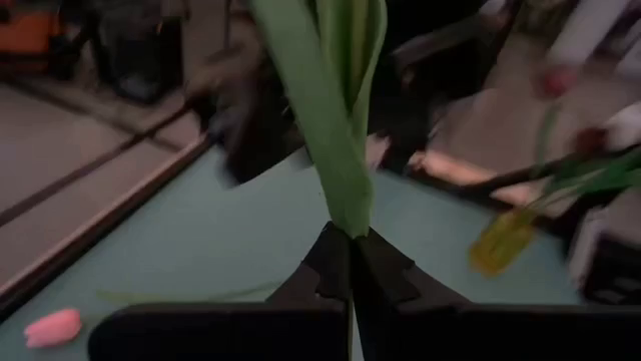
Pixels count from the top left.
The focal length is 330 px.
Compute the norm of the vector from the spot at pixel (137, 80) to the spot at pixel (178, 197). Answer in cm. 217.4 centimeters
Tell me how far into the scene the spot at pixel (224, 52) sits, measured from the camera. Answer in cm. 333.5 centimeters
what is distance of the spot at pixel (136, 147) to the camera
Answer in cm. 196.3 centimeters
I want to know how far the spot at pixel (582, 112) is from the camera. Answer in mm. 3767 millimeters
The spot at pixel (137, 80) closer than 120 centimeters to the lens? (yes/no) No
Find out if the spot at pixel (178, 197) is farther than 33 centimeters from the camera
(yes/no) Yes
